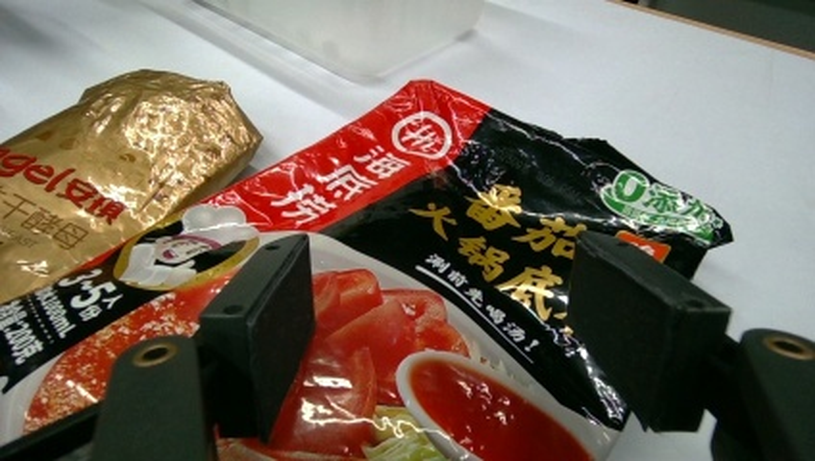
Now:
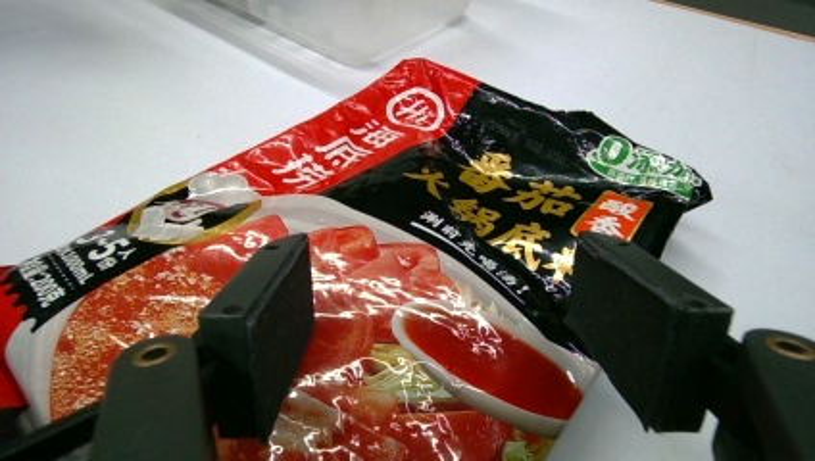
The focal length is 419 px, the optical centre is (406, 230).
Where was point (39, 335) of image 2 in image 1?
[10, 396]
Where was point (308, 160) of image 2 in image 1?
[309, 191]
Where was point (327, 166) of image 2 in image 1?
[329, 197]
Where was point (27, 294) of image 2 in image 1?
[2, 348]
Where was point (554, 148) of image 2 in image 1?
[566, 182]
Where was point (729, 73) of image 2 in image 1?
[745, 97]
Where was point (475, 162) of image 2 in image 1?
[483, 195]
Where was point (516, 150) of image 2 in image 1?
[526, 183]
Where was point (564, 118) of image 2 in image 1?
[577, 149]
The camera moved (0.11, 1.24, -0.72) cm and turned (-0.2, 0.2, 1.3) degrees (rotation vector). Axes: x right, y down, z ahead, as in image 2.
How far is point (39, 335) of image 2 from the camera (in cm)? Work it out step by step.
Same point in image 1: (10, 396)
Lens distortion: small
Corrected for the turn = (10, 396) rotated by (0.2, -0.2, -1.3) degrees = (12, 404)
Disparity in y = 404 − 335 = 69 px
Pixels from centre = 404 − 230 = 174 px
Depth = (focal length × move down − pixels from centre × move ahead) ÷ disparity = (419 × 1.24 − 174 × (-0.72)) ÷ 69 = (519.56 − (-125.28)) ÷ 69 = 644.84 ÷ 69 = 9.3 cm
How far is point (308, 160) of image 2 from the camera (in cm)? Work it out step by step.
Same point in image 1: (309, 191)
Lens distortion: small
Corrected for the turn = (309, 191) rotated by (0.2, -0.2, -1.3) degrees = (307, 192)
Disparity in y = 192 − 160 = 32 px
Pixels from centre = 192 − 230 = -38 px
Depth = (focal length × move down − pixels from centre × move ahead) ÷ disparity = (419 × 1.24 − (-38) × (-0.72)) ÷ 32 = (519.56 − 27.36) ÷ 32 = 492.2 ÷ 32 = 15.4 cm
